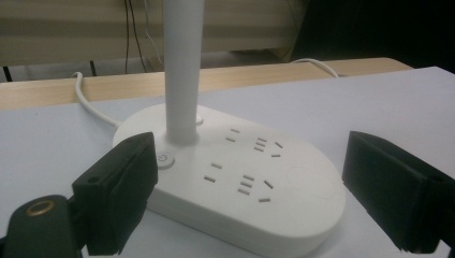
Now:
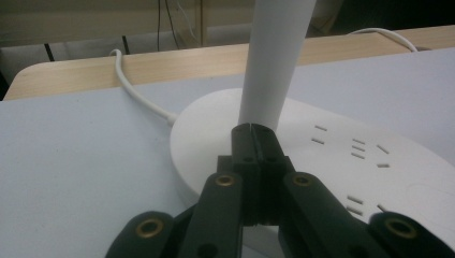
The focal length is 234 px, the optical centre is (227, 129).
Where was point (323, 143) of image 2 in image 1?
[234, 141]
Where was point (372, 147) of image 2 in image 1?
[271, 144]
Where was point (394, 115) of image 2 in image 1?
[305, 124]
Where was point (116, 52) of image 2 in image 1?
[77, 74]
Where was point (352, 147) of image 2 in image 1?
[256, 144]
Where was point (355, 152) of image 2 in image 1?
[257, 147]
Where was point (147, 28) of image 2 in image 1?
[115, 53]
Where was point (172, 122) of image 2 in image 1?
[116, 129]
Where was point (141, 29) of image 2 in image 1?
[109, 54]
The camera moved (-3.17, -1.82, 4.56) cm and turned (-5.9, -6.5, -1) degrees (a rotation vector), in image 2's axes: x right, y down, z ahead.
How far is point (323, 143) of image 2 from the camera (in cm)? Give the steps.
In image 1: (234, 141)
Lens distortion: small
Without the rotation = (234, 141) rotated by (5.9, 6.5, 1) degrees = (261, 117)
Shift in x = 261 - 323 = -62 px
Pixels from centre = 261 - 227 = 34 px
Depth = (focal length × move right - pixels from centre × move ahead) / shift = (234 × (-3.17) - 34 × 4.56) / (-62) = (-741.78 - 155.04) / (-62) = -896.82 / (-62) = 14.5 cm
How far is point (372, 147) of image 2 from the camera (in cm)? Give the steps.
In image 1: (271, 144)
Lens distortion: small
Without the rotation = (271, 144) rotated by (5.9, 6.5, 1) degrees = (299, 121)
Shift in x = 299 - 372 = -73 px
Pixels from centre = 299 - 227 = 72 px
Depth = (focal length × move right - pixels from centre × move ahead) / shift = (234 × (-3.17) - 72 × 4.56) / (-73) = (-741.78 - 328.32) / (-73) = -1070.1 / (-73) = 14.7 cm
